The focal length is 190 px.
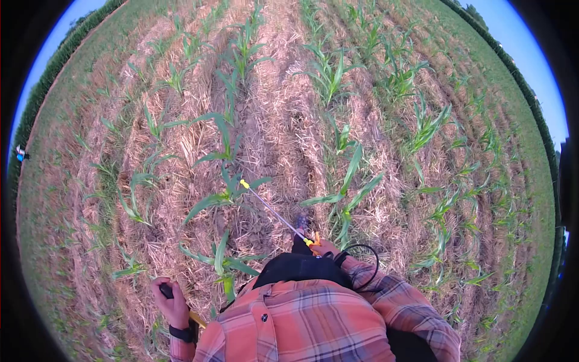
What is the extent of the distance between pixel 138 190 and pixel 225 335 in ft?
5.167

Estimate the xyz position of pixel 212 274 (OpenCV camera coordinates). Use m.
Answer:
(-0.535, 0.611, 1.082)

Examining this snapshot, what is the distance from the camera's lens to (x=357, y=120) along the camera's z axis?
4.628ft

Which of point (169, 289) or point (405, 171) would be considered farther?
point (405, 171)

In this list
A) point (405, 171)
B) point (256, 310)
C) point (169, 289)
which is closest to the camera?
point (256, 310)

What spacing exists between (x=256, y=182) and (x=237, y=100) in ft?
2.631

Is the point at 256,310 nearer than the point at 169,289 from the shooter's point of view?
Yes

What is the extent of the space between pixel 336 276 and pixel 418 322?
234 mm

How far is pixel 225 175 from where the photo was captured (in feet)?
3.445

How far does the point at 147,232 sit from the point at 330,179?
4.923 feet

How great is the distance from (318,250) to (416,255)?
1.183m

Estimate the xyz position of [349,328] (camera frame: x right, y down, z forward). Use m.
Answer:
(0.072, 0.176, 0.169)

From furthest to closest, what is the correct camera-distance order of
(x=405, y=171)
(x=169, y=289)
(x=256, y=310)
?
(x=405, y=171), (x=169, y=289), (x=256, y=310)

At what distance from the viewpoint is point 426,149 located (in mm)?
1442

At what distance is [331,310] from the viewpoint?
0.657 feet

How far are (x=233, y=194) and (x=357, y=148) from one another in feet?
2.499

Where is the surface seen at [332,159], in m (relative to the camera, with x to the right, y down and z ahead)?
(0.307, -0.190, 1.326)

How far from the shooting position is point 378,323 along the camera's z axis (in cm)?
17.3

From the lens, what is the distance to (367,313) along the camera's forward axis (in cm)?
18.9

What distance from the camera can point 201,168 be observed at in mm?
1286

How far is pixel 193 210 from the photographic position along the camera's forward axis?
2.951ft

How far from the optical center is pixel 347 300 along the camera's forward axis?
221mm
